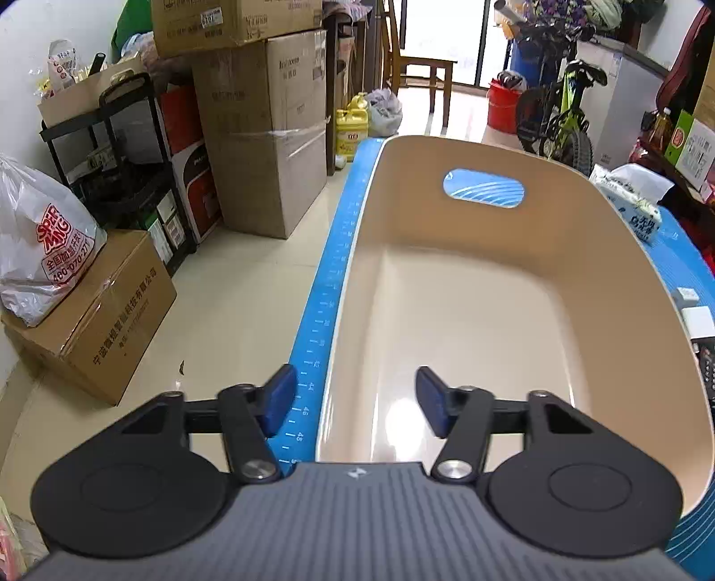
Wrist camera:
Looking through the camera, the beige bin at 639,250 is about 17 centimetres away.
Looking through the camera, point 620,421 is about 17 centimetres away.
Looking through the camera, point 428,339 is about 26 centimetres away.
Looking through the camera, point 234,157 is about 85 centimetres away.
